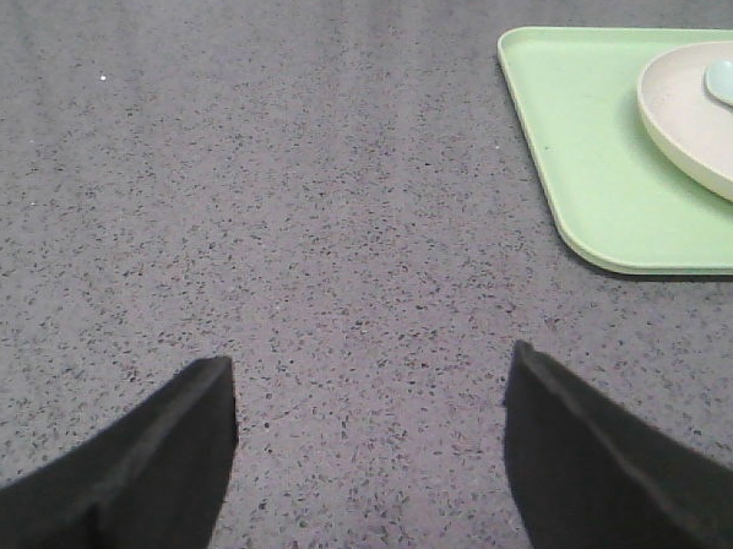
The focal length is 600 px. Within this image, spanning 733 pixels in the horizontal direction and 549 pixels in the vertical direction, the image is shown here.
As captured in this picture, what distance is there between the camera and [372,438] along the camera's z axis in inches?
9.90

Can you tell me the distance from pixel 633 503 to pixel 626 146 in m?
0.367

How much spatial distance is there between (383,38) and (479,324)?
0.301 m

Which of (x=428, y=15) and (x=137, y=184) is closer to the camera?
(x=137, y=184)

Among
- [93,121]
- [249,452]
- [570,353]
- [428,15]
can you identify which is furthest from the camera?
[428,15]

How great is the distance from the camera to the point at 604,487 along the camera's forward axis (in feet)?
0.266

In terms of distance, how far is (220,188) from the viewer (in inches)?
14.10

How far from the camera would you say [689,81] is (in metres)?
0.436

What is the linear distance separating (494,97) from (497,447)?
277 mm

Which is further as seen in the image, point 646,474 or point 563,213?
point 563,213

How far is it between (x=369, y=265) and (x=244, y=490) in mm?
129

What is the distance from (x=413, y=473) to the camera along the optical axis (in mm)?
242

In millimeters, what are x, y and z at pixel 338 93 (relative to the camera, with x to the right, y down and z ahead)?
(-20, -132, 435)

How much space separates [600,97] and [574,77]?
0.030 metres

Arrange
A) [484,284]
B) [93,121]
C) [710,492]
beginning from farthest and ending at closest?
1. [93,121]
2. [484,284]
3. [710,492]

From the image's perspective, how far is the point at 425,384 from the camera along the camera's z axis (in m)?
0.269

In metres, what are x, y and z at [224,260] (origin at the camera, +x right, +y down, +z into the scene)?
(-0.075, -0.008, 0.318)

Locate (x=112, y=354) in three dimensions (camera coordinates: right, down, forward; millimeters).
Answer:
(-116, 36, 277)

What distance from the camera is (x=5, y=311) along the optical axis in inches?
11.54

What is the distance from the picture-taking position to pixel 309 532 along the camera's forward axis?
8.90 inches

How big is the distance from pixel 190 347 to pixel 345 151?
170 millimetres

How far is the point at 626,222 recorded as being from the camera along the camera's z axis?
34.4cm

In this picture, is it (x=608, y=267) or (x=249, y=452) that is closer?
(x=249, y=452)
